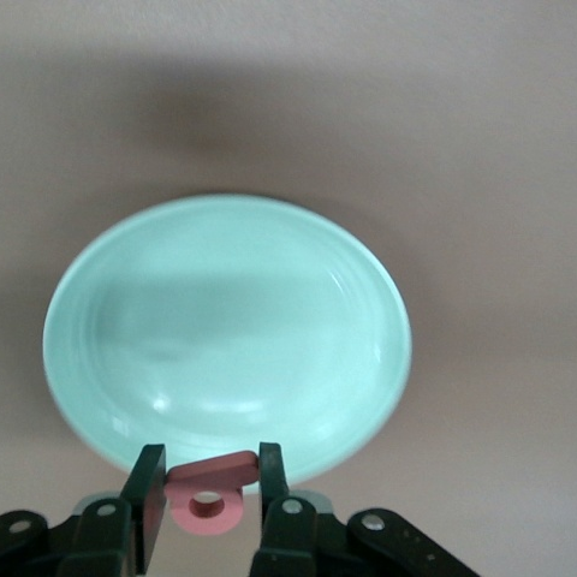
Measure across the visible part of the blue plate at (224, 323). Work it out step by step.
True size ≈ 19.1 cm
Opposite edges: (46, 321), (410, 350)
Size in pixels = √((410 - 46)² + (350 - 321)²) = 365 px
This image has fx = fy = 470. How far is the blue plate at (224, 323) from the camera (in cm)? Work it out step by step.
Depth = focal length × true size / size in pixels = 470 × 19.1 / 365 = 24.6 cm
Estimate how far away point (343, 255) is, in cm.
23.3
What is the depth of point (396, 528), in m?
0.106
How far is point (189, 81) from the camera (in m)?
0.206
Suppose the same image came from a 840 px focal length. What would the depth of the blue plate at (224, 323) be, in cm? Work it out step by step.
Depth = focal length × true size / size in pixels = 840 × 19.1 / 365 = 44.0 cm
